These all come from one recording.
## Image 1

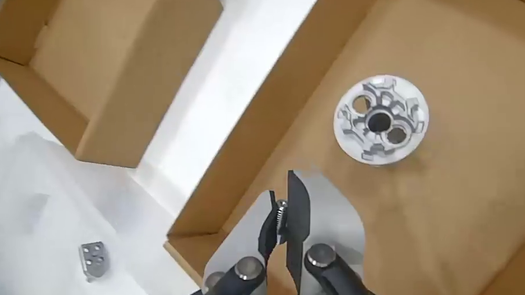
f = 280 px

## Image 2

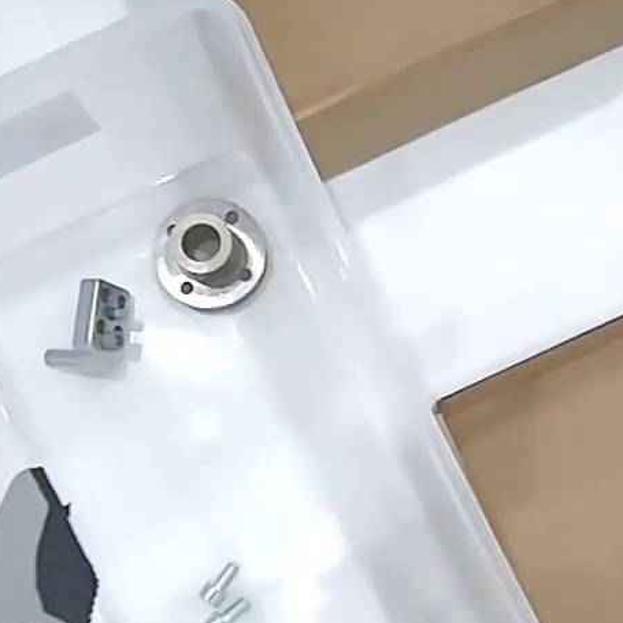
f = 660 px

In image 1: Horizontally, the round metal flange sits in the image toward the right.
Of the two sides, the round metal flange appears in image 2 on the left.
